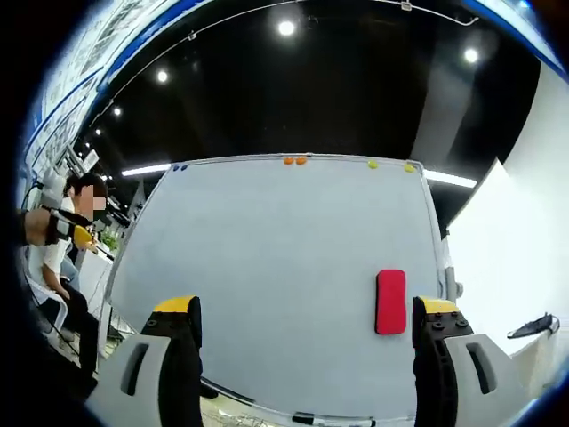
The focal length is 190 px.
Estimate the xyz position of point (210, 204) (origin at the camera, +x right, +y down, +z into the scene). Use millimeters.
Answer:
(-239, -31, 455)

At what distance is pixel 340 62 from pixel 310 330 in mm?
1989

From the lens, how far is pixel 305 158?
1.636ft

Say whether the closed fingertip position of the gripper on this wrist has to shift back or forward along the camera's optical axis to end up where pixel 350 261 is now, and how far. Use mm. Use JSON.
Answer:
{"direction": "forward", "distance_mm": 200}

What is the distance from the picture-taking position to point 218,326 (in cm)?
28.7

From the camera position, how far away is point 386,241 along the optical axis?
334 mm

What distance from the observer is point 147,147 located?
96.92 inches

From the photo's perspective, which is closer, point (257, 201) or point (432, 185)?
point (257, 201)

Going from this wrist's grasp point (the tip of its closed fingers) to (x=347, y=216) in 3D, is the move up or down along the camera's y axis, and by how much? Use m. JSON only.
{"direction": "up", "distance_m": 0.054}

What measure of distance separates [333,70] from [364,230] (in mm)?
1797

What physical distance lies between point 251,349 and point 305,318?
0.375 ft

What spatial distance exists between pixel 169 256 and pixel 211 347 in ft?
0.81

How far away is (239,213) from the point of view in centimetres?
42.5

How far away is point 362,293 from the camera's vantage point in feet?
0.97

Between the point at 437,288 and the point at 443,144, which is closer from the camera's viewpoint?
the point at 437,288

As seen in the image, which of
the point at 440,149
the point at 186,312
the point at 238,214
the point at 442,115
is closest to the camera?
the point at 186,312

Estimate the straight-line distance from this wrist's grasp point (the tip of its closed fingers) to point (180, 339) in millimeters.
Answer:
96

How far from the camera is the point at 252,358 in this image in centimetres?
25.1

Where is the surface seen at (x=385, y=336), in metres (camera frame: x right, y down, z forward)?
(0.144, 0.206, 0.248)

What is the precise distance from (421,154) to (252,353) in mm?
2669

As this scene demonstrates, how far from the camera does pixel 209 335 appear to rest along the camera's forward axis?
27.4cm

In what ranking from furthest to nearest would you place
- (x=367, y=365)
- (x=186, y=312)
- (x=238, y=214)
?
(x=238, y=214) → (x=367, y=365) → (x=186, y=312)

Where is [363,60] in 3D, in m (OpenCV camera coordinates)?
(0.586, -1.458, 1.250)

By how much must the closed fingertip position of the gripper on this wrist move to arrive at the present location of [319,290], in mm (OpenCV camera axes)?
(22, 76, 185)

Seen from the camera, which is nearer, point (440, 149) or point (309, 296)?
point (309, 296)

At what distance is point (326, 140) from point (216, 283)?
2.15m

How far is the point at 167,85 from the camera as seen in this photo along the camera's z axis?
5.166 ft
